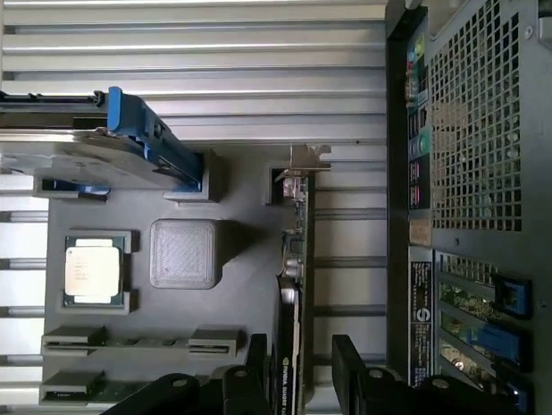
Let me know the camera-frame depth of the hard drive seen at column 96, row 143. approx. 14.4 centimetres
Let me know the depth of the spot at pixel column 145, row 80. approx. 29.8 centimetres
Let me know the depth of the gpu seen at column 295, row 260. approx. 21.3 centimetres
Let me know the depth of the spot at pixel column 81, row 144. approx. 14.4 centimetres
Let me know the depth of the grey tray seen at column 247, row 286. approx. 28.2 centimetres
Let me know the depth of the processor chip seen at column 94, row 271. approx. 26.8 centimetres
